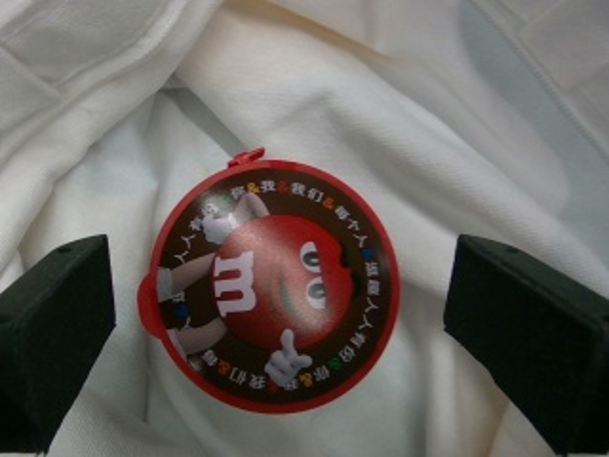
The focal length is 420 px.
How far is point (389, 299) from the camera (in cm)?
10.4
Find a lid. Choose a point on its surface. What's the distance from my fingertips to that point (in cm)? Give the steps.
Where the fingertips would meet: pixel (277, 252), depth ≈ 11.2 cm
Lid: pixel (269, 290), depth ≈ 10.1 cm
Ahead = object depth − fingertip depth = 10.1 − 11.2 = -1.1 cm
Right of the fingertips ≈ -0.3 cm
Down from the fingertips ≈ 0.9 cm
Straight-line distance = √(ahead² + right² + down²) = √((-1.1)² + (-0.3)² + 0.9²) = 1.5 cm
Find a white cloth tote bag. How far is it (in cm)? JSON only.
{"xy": [465, 103], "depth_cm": 15.1}
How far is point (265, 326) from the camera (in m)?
0.099
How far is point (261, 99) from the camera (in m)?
0.154
